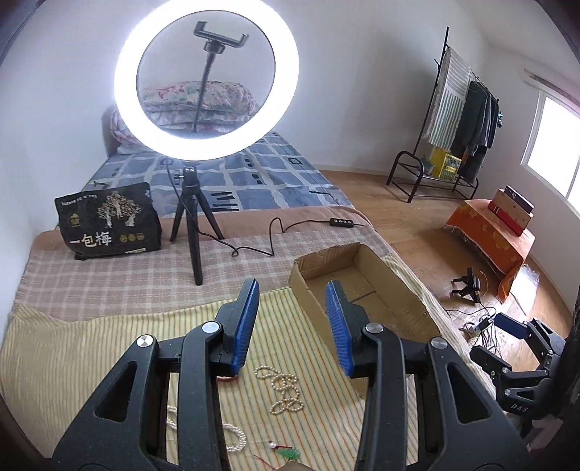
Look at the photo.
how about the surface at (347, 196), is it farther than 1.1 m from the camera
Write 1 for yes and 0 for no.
1
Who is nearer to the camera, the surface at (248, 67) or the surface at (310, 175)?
It's the surface at (310, 175).
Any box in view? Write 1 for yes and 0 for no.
1
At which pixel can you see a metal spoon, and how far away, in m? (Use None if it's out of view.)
None
